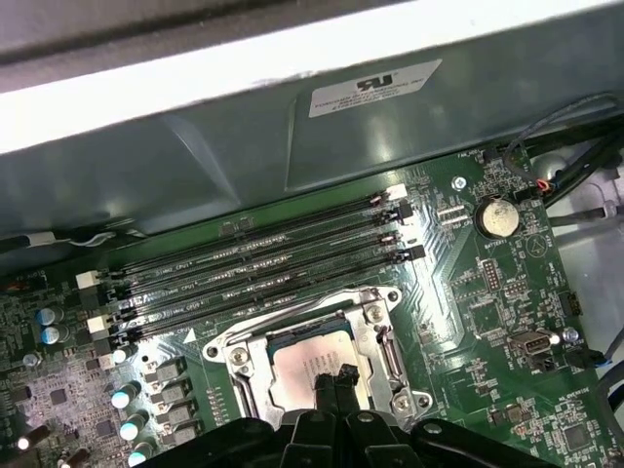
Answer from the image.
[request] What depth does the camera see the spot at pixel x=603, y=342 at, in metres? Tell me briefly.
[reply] The z-distance from the camera to the spot at pixel x=603, y=342 is 0.222 metres.
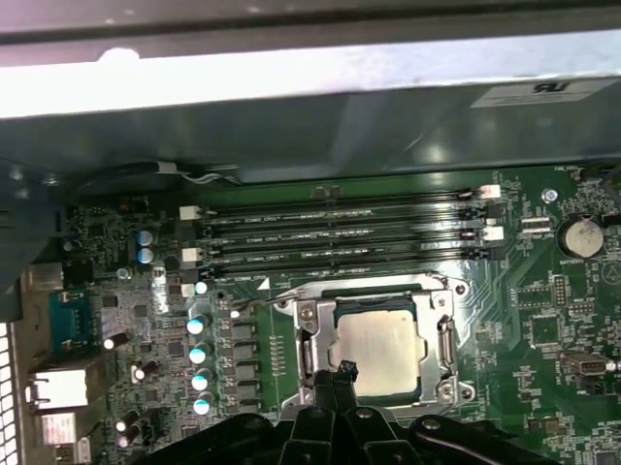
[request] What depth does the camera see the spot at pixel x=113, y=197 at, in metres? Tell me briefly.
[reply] The z-distance from the camera to the spot at pixel x=113, y=197 is 0.200 metres.
